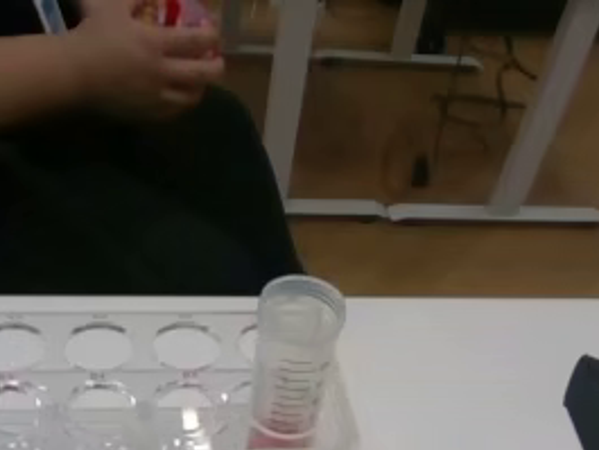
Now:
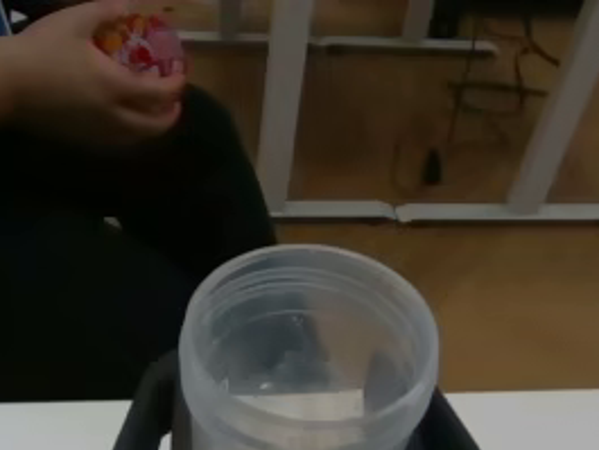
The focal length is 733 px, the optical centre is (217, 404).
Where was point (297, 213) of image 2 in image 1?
[298, 210]
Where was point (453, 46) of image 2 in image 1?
[440, 61]
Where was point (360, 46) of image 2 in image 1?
[352, 59]
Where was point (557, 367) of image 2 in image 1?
hidden
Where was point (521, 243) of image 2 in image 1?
[502, 241]
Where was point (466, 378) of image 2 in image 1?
hidden
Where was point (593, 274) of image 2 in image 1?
[568, 271]
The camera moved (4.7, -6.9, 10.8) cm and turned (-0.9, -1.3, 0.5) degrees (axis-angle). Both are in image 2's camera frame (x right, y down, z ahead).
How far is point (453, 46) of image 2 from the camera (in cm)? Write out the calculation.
Match in image 1: (440, 61)
Lens distortion: small
Without the rotation = (440, 61) rotated by (0.9, 1.3, -0.5) degrees = (457, 42)
Parallax in x = 457 - 453 = 4 px, too small to triangulate
Depth ≈ 233.6 cm
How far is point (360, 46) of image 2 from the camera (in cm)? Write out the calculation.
Match in image 1: (352, 59)
Lens distortion: small
Without the rotation = (352, 59) rotated by (0.9, 1.3, -0.5) degrees = (367, 42)
Parallax in x = 367 - 360 = 7 px, too small to triangulate
Depth ≈ 231.9 cm
